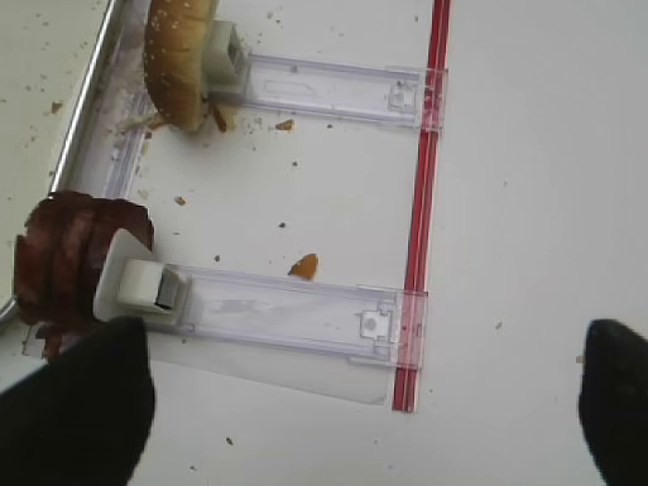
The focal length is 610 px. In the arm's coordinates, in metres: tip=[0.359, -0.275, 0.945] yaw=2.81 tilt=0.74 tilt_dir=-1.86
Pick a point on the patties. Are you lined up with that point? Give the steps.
Patties: at (67, 254)
Spot straight below the gripper: (376, 405)
Gap right in the picture: about -0.127 m
Gap up in the picture: about 0.057 m
Picture right, in the arm's axes = (cos(yaw), sin(yaw)) = (cos(2.81), sin(2.81)) = (-0.946, 0.326)
Picture up, in the arm's axes = (-sin(yaw), cos(yaw)) = (-0.326, -0.946)
Move = gap right * picture right + gap up * picture up = -0.127 * (-0.946, 0.326) + 0.057 * (-0.326, -0.946) = (0.102, -0.095) m
Goal = tip + move = (0.359, -0.275) + (0.102, -0.095) = (0.461, -0.370) m
Length of the move = sqrt(0.102^2 + (-0.095)^2) = 0.139 m
Lined up (within 0.02 m)? 0.139 >= 0.02, so no
